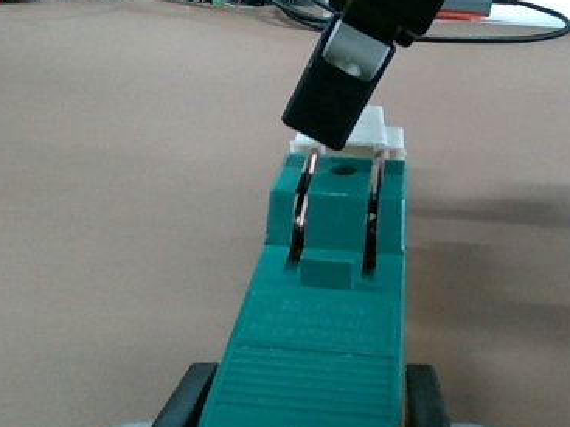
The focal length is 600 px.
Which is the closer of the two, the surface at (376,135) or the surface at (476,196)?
the surface at (376,135)

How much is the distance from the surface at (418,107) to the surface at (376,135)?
17.5 cm

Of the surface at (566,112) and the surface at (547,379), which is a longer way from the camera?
the surface at (566,112)

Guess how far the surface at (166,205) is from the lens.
27.1 cm

